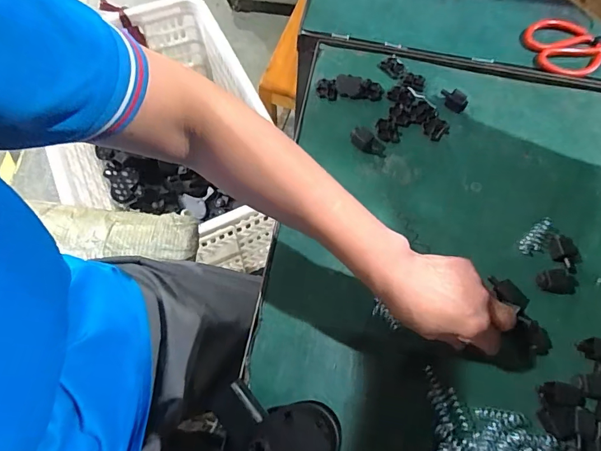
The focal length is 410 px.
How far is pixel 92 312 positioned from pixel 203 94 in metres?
0.230

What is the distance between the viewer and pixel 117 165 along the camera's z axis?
1102mm

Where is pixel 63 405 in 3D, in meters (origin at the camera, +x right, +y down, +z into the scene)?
(-0.186, 0.142, 0.324)

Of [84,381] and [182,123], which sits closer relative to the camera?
[182,123]

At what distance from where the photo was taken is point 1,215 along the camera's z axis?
0.236 meters

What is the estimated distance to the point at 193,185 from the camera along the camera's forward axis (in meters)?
1.121

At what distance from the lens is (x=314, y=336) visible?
407 mm

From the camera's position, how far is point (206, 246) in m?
0.852

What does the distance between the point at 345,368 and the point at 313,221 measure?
158 millimetres

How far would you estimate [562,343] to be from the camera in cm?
40.9

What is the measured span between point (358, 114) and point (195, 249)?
1.016 feet

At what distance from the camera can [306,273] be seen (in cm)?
42.6

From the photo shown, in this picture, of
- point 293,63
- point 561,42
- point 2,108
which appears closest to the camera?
point 2,108

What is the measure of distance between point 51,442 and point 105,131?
23.5cm

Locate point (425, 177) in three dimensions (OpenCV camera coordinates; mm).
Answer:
(148, -57, 487)

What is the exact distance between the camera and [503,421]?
1.227 ft

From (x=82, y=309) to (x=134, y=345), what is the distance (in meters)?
0.067

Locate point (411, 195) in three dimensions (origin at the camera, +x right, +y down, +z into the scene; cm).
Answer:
(12.9, -3.5, 47.4)

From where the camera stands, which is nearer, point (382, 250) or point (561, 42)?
point (382, 250)

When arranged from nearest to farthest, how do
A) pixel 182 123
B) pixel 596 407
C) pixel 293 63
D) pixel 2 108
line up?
pixel 2 108, pixel 182 123, pixel 596 407, pixel 293 63

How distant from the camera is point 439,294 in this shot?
0.342 metres

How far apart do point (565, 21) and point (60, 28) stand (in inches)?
25.97

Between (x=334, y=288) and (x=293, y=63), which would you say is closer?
(x=334, y=288)
